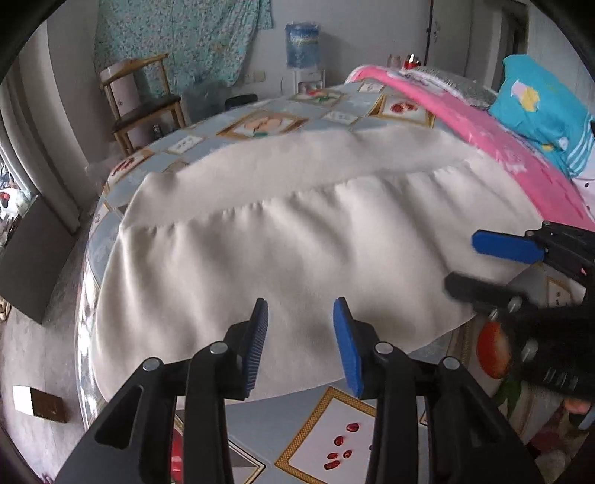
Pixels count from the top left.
The large cream garment at <298, 238> appears at a camera distance of 17 cm.
The z-distance from the camera to pixel <140, 358> is 12 cm.
Of the wooden chair at <145, 108> and the patterned bed sheet at <335, 428>, the more remote from the camera is the wooden chair.
Measured from the camera, pixel <433, 340> is 13 cm away.
Seen from the camera, pixel <439, 245> lies at a depth of 16 cm.
For pixel <255, 93> versus pixel <405, 381>, closer to the camera is pixel <405, 381>.
The Euclidean distance from the large cream garment at <298, 238> to pixel <237, 69> measures 179 cm.
